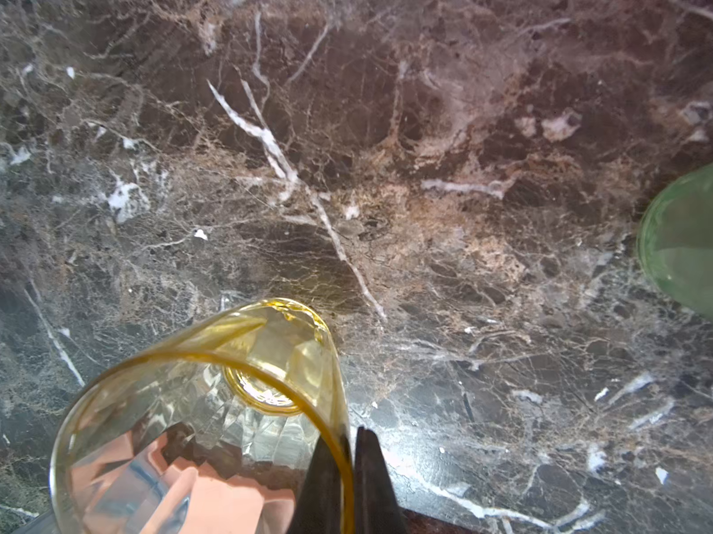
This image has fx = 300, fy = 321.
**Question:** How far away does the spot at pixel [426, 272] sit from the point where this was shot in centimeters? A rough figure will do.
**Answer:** Approx. 17 cm

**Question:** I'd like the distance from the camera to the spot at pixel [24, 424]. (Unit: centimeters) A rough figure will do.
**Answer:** Approx. 24 cm

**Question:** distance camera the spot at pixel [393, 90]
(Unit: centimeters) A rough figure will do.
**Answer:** Approx. 17 cm

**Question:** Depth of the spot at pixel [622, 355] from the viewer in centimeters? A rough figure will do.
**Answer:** Approx. 16 cm

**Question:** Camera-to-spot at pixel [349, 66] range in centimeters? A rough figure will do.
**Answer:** Approx. 17 cm

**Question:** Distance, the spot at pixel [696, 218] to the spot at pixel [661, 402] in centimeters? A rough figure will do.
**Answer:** Approx. 9 cm

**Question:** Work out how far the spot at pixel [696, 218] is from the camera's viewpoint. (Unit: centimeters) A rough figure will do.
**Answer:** Approx. 15 cm

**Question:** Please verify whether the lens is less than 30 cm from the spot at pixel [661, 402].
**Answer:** Yes

